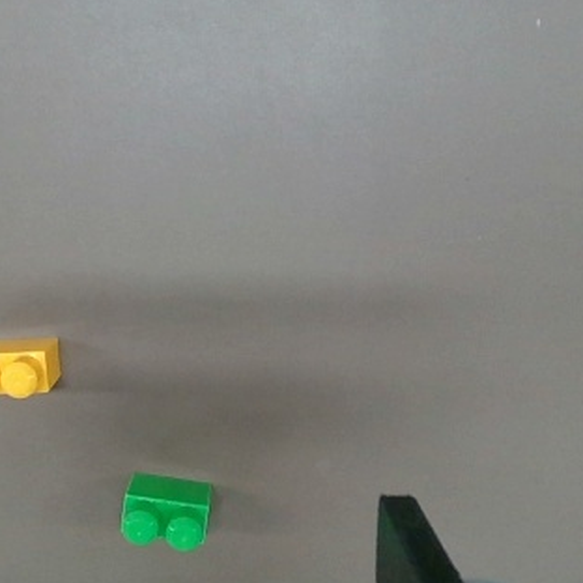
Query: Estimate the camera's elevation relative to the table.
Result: The camera is at 53.5 centimeters.
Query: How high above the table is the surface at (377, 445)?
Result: Its height is 0.0 centimeters.
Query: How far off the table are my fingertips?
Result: I'd estimate 38.1 centimeters.
